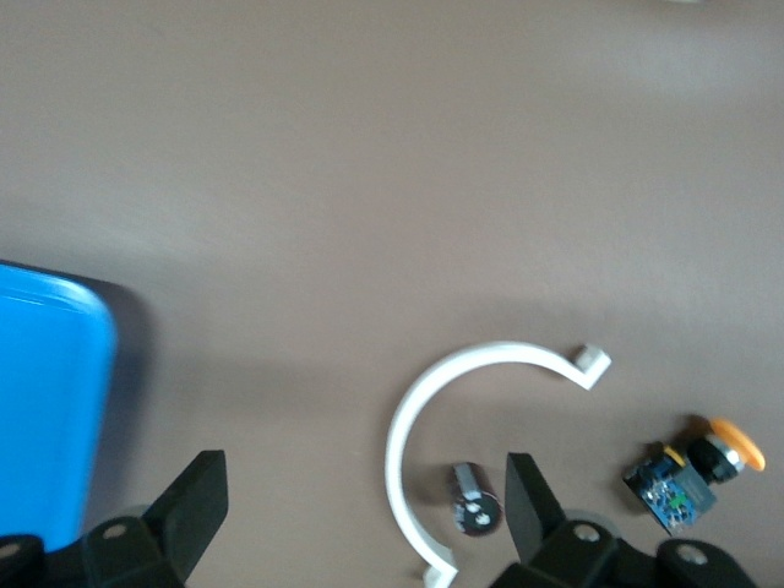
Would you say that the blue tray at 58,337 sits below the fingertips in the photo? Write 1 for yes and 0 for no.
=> 0
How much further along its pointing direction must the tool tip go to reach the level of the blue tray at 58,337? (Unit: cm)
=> about 16.0 centimetres
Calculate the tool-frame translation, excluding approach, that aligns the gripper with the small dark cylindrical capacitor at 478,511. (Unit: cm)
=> right by 5.9 centimetres / down by 7.5 centimetres
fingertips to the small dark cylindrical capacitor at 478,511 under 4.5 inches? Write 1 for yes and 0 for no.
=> 0
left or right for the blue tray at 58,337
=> left
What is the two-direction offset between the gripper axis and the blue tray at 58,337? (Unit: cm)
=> left by 22.1 centimetres / up by 2.2 centimetres
